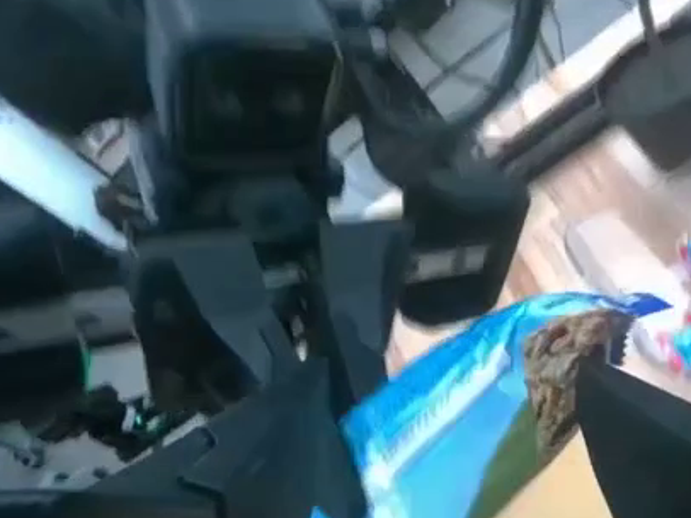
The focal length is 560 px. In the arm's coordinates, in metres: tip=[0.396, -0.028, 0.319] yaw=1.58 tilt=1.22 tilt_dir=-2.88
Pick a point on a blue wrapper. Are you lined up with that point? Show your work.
Blue wrapper: at (426, 431)
Where the gripper would land if lowered straight down: (457, 380)
Gap right in the picture ~ -0.007 m
Gap up in the picture ~ -0.009 m
Picture right, in the arm's axes = (cos(yaw), sin(yaw)) = (cos(1.58), sin(1.58)) = (-0.009, 1.000)
Picture up, in the arm's axes = (-sin(yaw), cos(yaw)) = (-1.000, -0.009)
Move = gap right * picture right + gap up * picture up = -0.007 * (-0.009, 1.000) + (-0.009) * (-1.000, -0.009) = (0.009, -0.007) m
New position = tip + move = (0.396, -0.028) + (0.009, -0.007) = (0.405, -0.035) m
Distance to move = sqrt(0.009**2 + (-0.007)**2) = 0.011 m
Lined up (within 0.02 m)? 0.011 < 0.02, so yes
